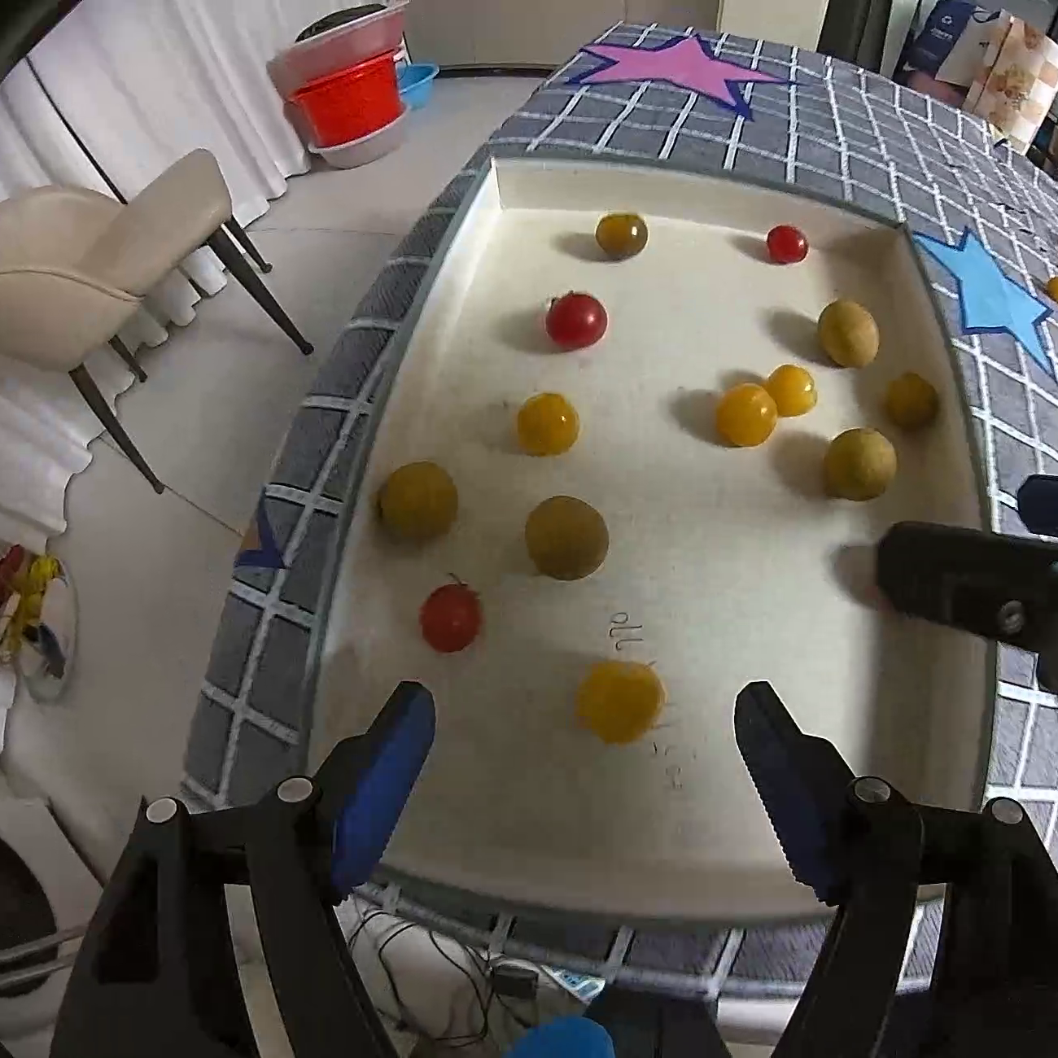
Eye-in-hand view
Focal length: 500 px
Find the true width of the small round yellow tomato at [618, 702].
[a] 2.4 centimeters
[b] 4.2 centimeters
a
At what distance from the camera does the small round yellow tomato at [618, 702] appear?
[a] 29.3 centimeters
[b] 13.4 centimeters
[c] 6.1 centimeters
b
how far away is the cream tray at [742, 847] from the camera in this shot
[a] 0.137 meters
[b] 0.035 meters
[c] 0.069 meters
a
